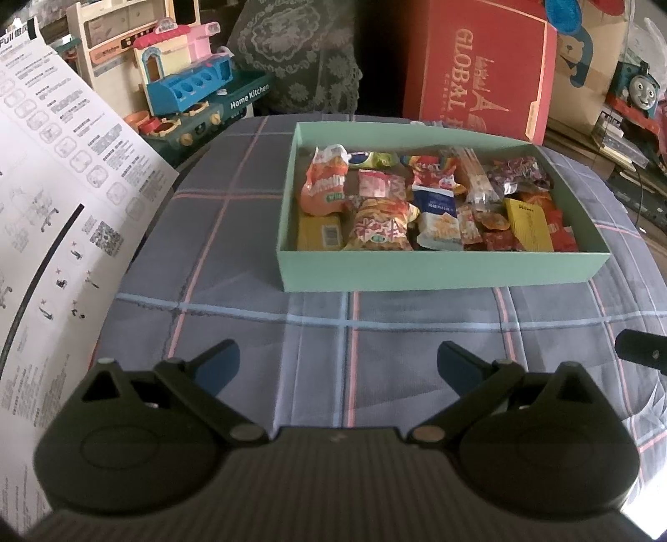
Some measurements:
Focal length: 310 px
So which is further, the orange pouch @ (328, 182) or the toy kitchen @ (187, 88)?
The toy kitchen
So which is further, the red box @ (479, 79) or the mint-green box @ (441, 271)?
The red box
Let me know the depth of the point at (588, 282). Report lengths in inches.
12.0 in
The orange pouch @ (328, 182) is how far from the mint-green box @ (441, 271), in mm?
165 mm
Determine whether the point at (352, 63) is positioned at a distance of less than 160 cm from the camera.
Yes
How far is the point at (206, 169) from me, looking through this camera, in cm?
42.1 cm
